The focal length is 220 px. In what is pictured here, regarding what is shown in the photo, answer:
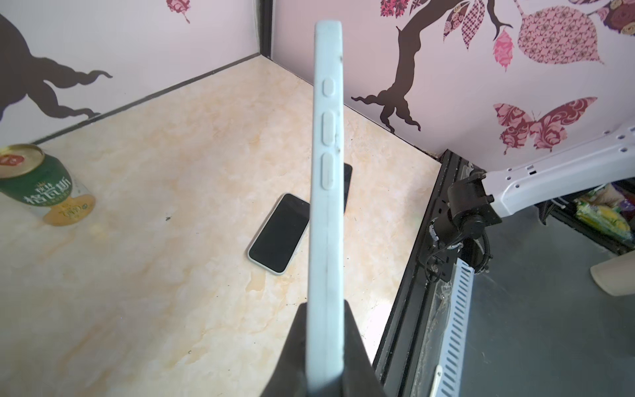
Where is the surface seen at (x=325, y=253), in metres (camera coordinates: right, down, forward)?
(0.001, 0.017, 0.064)

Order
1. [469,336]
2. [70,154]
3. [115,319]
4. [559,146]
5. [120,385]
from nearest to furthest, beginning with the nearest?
1. [120,385]
2. [115,319]
3. [469,336]
4. [70,154]
5. [559,146]

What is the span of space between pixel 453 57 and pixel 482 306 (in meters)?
0.546

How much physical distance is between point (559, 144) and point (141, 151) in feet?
3.192

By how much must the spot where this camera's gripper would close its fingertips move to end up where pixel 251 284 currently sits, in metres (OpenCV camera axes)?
(-0.114, 0.097, 0.272)

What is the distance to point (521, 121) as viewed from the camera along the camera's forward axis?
1.862ft

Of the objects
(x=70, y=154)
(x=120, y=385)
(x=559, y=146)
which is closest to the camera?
(x=120, y=385)

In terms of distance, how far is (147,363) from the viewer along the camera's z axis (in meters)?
0.287

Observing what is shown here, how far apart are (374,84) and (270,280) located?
2.046ft

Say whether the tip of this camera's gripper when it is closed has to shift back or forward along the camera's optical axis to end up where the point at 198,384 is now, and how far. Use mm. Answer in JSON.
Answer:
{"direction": "forward", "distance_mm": 191}

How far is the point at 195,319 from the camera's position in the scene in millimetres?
324

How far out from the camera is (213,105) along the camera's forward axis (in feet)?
1.933

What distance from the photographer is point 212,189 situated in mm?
449

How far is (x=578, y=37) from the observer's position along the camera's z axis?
0.442 m

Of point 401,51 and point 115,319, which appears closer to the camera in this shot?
point 115,319

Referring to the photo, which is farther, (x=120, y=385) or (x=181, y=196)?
(x=181, y=196)

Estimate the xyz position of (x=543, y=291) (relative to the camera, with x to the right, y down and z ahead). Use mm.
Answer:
(477, 207, 476)

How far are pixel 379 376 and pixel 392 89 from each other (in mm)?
672

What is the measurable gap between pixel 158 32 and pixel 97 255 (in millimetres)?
503

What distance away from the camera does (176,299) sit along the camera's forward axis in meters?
0.332

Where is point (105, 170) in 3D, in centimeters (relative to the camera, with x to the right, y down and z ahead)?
(-41.1, -3.3, 42.2)

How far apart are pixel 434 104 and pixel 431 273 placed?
1.504ft

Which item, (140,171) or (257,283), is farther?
(140,171)

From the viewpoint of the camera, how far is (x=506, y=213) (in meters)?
0.363

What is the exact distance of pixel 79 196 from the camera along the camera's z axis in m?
0.343

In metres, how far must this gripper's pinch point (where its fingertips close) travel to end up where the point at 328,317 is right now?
0.039

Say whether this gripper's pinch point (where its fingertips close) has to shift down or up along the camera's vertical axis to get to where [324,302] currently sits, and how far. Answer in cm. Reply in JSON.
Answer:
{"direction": "up", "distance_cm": 2.2}
